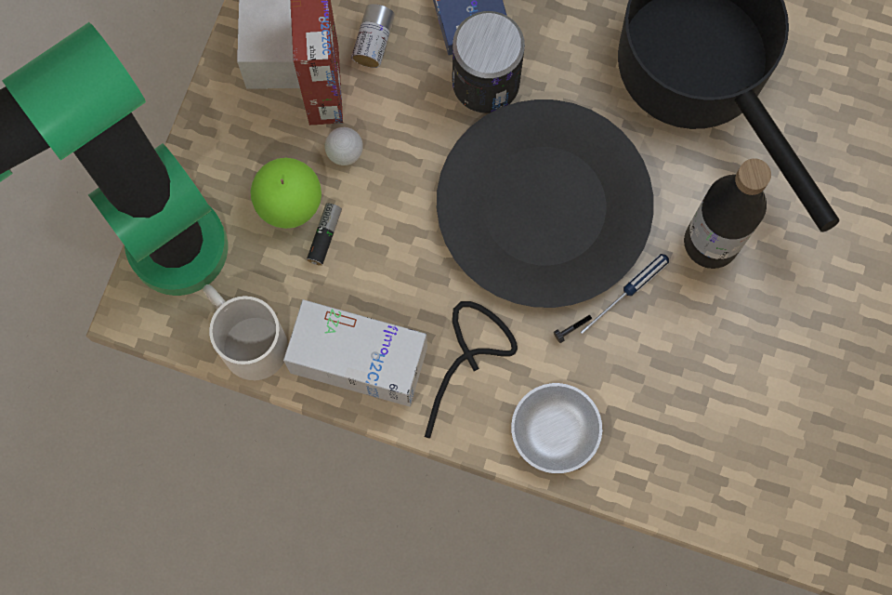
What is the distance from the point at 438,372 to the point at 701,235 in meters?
0.306

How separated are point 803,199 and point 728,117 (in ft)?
0.530

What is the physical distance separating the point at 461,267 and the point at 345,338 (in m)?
0.157

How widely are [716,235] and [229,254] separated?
0.511 m

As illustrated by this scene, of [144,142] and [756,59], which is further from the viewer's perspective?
[756,59]

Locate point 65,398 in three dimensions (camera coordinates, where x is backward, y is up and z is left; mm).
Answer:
(-2389, -159, 599)

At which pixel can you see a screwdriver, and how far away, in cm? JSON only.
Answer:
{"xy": [637, 282], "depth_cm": 159.8}

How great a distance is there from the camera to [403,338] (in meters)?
1.523

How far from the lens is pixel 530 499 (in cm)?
235.3

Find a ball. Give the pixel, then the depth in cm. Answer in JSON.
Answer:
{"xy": [344, 146], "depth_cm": 160.5}

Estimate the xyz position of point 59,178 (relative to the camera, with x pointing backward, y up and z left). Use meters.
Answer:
(-2.474, 0.193, 0.630)

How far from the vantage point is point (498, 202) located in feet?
5.341

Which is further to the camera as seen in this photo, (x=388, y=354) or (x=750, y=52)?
(x=750, y=52)

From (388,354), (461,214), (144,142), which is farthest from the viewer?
(461,214)

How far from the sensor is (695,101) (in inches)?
61.74

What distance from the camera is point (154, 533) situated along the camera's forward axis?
2.341 meters

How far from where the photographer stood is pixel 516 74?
158.1 cm

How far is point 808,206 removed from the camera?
151.1 centimetres

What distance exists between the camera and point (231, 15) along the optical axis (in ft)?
5.518
